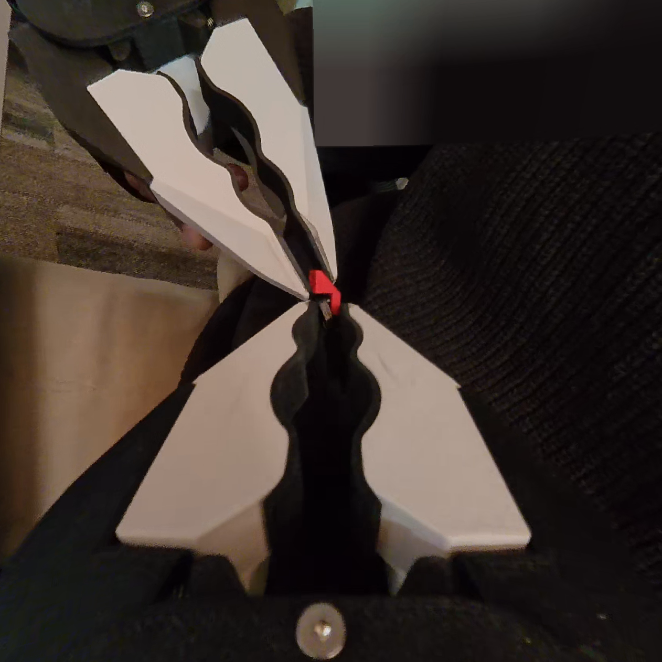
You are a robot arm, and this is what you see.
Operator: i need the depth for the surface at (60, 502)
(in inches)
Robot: It's about 2.7 inches away.
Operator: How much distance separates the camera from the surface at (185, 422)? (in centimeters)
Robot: Looks like 8.4 centimeters.
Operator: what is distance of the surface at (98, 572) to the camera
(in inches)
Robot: That's 2.3 inches.
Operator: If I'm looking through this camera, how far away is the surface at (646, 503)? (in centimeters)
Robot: That's 11.5 centimeters.
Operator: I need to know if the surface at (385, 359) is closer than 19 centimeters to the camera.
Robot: yep
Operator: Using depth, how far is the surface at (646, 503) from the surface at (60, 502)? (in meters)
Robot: Close to 0.141 meters.
